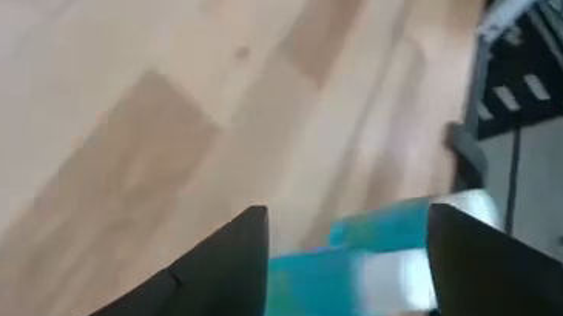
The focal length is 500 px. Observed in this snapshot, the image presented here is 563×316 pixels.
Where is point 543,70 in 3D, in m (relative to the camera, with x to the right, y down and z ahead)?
(0.347, -0.116, 0.637)

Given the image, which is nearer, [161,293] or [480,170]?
[161,293]

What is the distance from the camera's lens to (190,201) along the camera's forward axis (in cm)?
23.6

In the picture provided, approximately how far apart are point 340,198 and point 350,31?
131mm

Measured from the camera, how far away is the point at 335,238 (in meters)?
0.29

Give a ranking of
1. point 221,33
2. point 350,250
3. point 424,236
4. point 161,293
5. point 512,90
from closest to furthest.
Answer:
point 161,293 < point 350,250 < point 424,236 < point 221,33 < point 512,90

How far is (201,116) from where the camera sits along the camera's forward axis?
0.828ft

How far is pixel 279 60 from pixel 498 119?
0.52m

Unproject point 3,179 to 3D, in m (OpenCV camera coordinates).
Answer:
(-0.100, 0.008, 0.186)

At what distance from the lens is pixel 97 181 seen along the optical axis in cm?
20.9

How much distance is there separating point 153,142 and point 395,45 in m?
0.24

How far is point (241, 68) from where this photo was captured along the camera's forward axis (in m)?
0.28

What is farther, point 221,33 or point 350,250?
point 221,33

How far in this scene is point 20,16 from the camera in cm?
20.5

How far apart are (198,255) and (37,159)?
0.14m

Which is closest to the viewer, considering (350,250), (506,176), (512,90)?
(350,250)

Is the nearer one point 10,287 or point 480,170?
point 10,287

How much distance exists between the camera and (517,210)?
227.4 cm

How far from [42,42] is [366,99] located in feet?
0.70

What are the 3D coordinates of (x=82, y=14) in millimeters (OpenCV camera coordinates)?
(-88, -64, 223)

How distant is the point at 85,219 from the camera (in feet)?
0.66

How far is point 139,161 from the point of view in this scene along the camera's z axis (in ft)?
0.73

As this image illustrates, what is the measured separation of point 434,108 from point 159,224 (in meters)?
0.28
